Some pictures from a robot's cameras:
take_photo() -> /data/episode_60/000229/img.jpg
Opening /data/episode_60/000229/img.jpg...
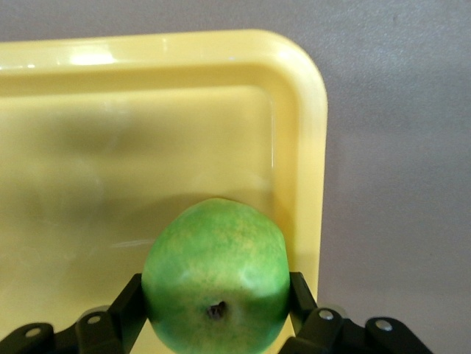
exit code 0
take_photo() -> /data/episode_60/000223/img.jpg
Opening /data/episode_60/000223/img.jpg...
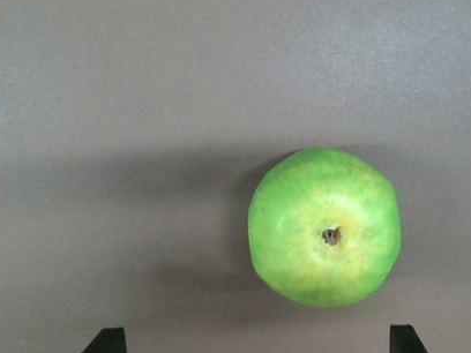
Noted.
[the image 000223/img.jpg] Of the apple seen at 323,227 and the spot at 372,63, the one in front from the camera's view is the apple seen at 323,227.
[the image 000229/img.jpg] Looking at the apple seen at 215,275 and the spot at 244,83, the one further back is the spot at 244,83.
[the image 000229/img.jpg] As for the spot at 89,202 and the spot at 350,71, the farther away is the spot at 89,202.
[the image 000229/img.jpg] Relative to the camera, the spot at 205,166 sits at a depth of 17.6cm.
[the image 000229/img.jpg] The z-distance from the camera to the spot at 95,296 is 21.0cm.
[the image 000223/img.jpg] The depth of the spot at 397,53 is 23.9cm.
